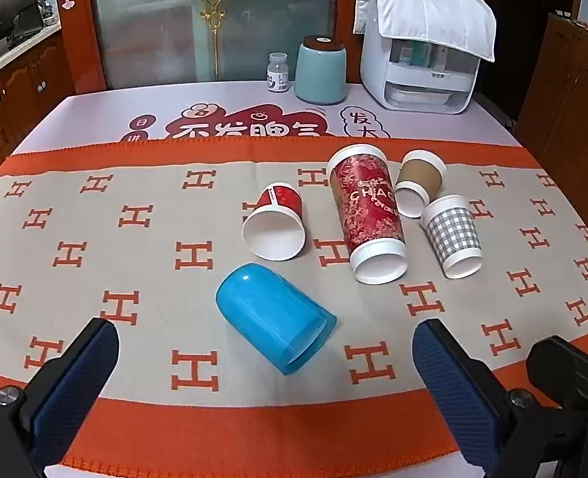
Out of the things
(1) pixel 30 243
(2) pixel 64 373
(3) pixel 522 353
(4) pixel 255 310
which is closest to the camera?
(2) pixel 64 373

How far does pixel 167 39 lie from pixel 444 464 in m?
0.92

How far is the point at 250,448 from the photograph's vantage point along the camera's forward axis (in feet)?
0.83

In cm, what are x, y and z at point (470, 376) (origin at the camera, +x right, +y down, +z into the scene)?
(4.6, 3.5, 7.6)

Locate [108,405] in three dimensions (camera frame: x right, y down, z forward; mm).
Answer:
(-165, 155, 259)

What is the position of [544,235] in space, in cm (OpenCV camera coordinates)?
(40.5, -0.1, 45.6)

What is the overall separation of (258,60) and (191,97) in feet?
0.67

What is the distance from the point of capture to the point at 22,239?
1.238 ft

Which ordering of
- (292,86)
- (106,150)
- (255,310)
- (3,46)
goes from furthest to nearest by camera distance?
(3,46) → (292,86) → (106,150) → (255,310)

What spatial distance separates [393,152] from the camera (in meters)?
0.57

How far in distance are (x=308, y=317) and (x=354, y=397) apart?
0.296 feet

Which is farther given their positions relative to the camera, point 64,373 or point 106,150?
point 106,150

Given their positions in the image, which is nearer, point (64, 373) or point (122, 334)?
point (64, 373)

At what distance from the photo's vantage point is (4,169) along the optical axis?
48.3 cm

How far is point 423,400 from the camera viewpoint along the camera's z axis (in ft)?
0.95

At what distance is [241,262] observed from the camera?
0.39 meters

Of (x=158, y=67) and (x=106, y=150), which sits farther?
(x=158, y=67)

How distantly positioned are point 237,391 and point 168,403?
6.4cm

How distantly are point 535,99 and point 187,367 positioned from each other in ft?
7.66

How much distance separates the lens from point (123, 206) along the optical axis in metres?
0.43

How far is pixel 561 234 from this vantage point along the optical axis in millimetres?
460

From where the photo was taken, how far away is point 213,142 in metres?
0.55

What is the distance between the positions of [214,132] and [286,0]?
1.263 ft
